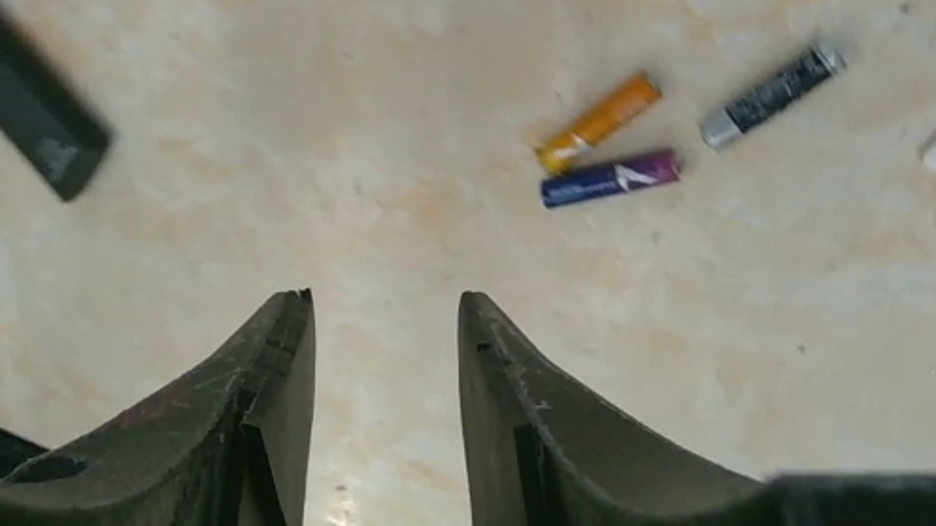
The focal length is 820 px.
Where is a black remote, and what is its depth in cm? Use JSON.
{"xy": [21, 93], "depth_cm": 35.1}
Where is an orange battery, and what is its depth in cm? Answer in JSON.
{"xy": [638, 93], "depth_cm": 24.7}
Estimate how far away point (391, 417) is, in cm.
32.6
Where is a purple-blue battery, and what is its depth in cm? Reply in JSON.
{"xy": [638, 172], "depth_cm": 25.3}
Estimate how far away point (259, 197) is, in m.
0.327
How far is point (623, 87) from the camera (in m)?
0.250
